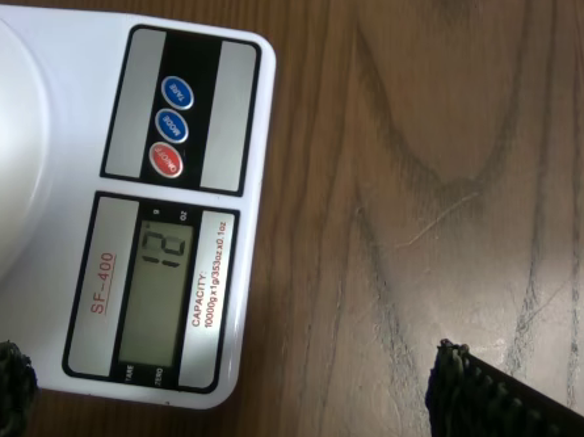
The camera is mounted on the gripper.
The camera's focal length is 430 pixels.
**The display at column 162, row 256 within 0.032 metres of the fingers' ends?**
No

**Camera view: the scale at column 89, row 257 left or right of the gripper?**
Left

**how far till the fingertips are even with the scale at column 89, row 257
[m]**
~0.066 metres

